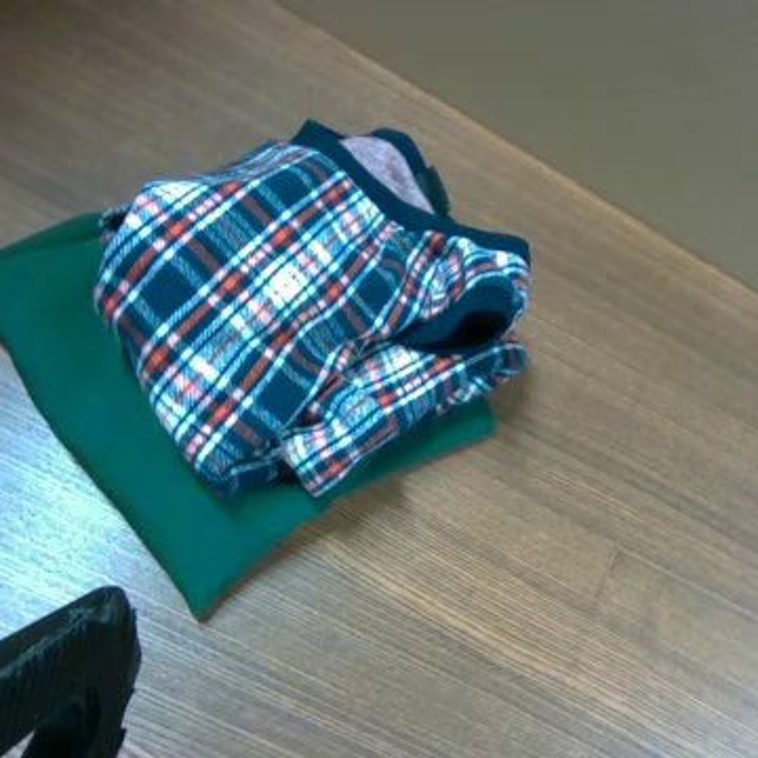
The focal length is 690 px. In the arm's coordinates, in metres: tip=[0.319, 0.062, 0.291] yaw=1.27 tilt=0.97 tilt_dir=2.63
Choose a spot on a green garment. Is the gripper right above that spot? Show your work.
Green garment: pixel (24, 287)
Where the gripper would land: (296, 705)
Offset right in the image ≈ -0.179 m
Offset up in the image ≈ 0.206 m
Image right, in the arm's axes = (cos(yaw), sin(yaw)) = (cos(1.27), sin(1.27)) = (0.296, 0.955)
Image up, in the arm's axes = (-sin(yaw), cos(yaw)) = (-0.955, 0.296)
Move = offset right × image right + offset up × image up = -0.179 × (0.296, 0.955) + 0.206 × (-0.955, 0.296) = (-0.250, -0.110) m
Target = tip + move = (0.319, 0.062) + (-0.250, -0.110) = (0.069, -0.048) m
Distance to move = √((-0.250)² + (-0.110)²) = 0.273 m
Lined up (within 0.02 m)? 0.273 ≥ 0.02, so no
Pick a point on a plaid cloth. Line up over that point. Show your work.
Plaid cloth: pixel (310, 308)
Where the gripper would land: (296, 705)
Offset right in the image ≈ -0.023 m (measured parallel to the ground, though from here the point appears right of the landing spot)
Offset up in the image ≈ 0.179 m
Image right, in the arm's axes = (cos(yaw), sin(yaw)) = (cos(1.27), sin(1.27)) = (0.296, 0.955)
Image up, in the arm's axes = (-sin(yaw), cos(yaw)) = (-0.955, 0.296)
Move = offset right × image right + offset up × image up = -0.023 × (0.296, 0.955) + 0.179 × (-0.955, 0.296) = (-0.178, 0.031) m
Target = tip + move = (0.319, 0.062) + (-0.178, 0.031) = (0.141, 0.093) m
Distance to move = √((-0.178)² + 0.031²) = 0.181 m
Lined up to begin with (within 0.02 m)? 0.181 ≥ 0.02, so no
